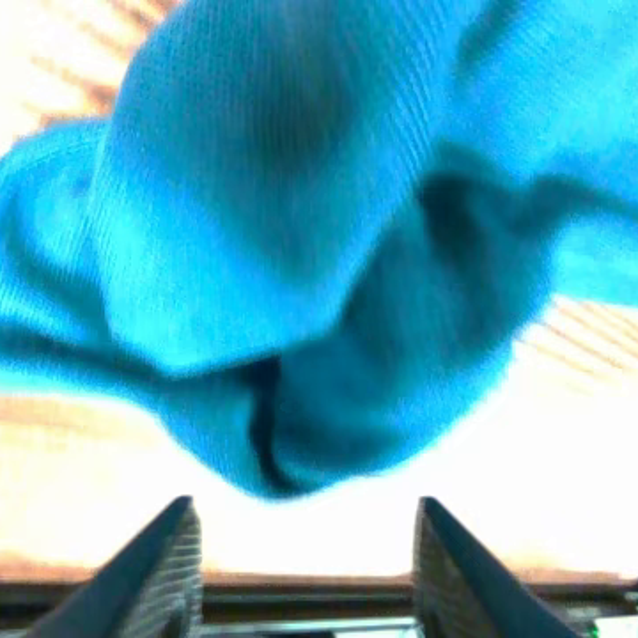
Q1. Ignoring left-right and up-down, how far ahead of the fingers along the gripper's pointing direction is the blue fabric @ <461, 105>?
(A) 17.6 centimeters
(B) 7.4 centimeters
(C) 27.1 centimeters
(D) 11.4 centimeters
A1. (B) 7.4 centimeters

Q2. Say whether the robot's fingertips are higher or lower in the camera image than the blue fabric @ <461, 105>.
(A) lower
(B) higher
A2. (A) lower

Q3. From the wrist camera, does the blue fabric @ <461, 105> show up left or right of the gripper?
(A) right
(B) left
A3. (A) right

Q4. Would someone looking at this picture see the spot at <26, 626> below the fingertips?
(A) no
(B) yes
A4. (B) yes

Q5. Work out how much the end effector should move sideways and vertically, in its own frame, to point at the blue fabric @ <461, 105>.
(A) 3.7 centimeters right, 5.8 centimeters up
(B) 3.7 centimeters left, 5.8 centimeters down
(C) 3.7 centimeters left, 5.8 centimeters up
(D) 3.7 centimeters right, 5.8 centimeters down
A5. (A) 3.7 centimeters right, 5.8 centimeters up

